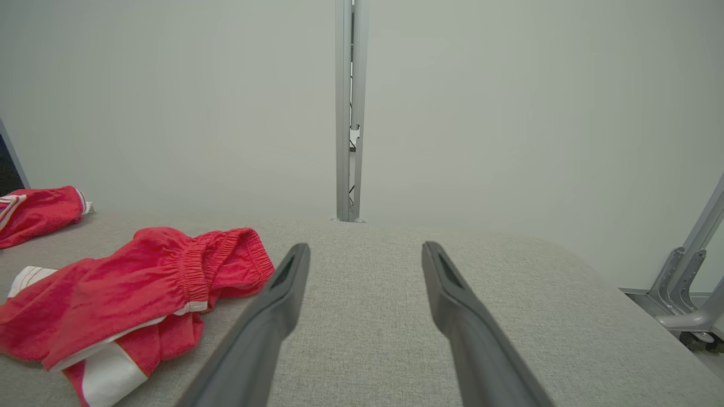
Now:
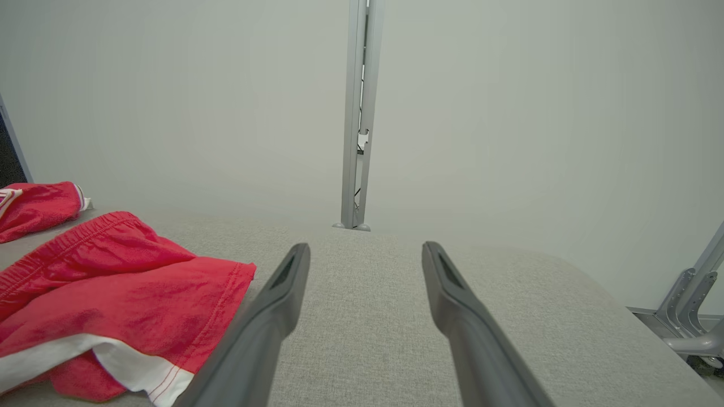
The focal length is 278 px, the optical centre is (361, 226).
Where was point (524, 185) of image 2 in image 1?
[513, 173]
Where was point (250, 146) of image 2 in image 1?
[244, 146]
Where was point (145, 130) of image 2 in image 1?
[141, 135]
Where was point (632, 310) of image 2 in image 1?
[625, 290]
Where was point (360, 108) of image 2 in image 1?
[350, 104]
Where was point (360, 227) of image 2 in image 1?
[355, 221]
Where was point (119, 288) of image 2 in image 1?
[129, 275]
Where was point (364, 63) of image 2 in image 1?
[352, 60]
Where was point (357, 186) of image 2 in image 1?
[351, 183]
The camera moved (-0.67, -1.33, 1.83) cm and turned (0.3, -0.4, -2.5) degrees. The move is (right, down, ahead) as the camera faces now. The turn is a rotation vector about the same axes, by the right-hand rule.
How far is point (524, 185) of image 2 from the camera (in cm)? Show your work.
In image 1: (513, 173)
Lens distortion: small
With the camera's turn undone = (513, 173) rotated by (-0.3, 0.4, 2.5) degrees = (518, 181)
Disparity in x = 518 - 524 = -6 px, too small to triangulate
Depth ≈ 71.0 cm
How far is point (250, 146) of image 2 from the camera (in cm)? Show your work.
In image 1: (244, 146)
Lens distortion: small
With the camera's turn undone = (244, 146) rotated by (-0.3, 0.4, 2.5) degrees = (250, 143)
Disparity in y = 143 - 146 = -3 px, too small to triangulate
Depth ≈ 72.8 cm
